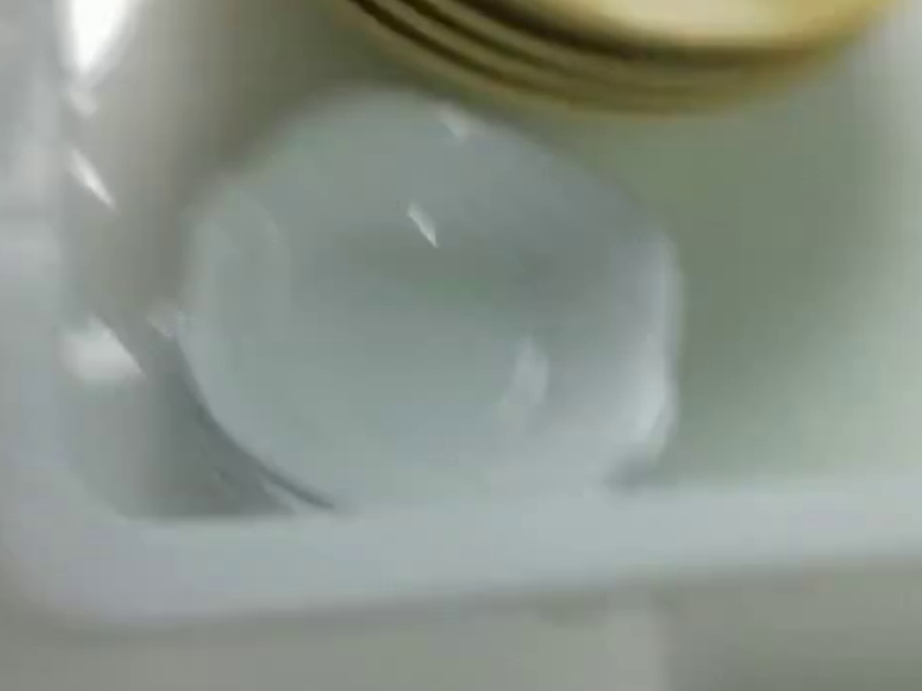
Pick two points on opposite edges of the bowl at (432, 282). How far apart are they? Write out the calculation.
Real size ~ 12.2 cm
Edge pixels: (184, 297), (678, 297)
Size in the image = 678 - 184 = 494 px
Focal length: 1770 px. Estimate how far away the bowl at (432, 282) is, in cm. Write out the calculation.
Distance from the camera = focal length * real size / size in the image = 1770 * 12.2 / 494 = 43.7 cm
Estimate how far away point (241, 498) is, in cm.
46.1
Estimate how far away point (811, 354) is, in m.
0.531
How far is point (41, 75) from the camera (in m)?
0.366
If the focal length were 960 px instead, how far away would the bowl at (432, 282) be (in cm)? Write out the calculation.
Distance from the camera = focal length * real size / size in the image = 960 * 12.2 / 494 = 23.7 cm
